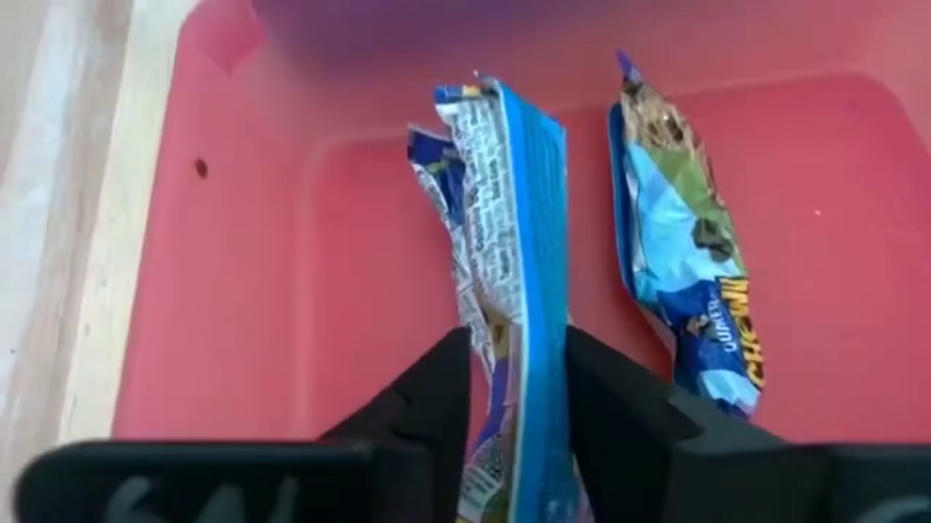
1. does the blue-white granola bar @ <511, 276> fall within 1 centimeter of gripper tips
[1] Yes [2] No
2
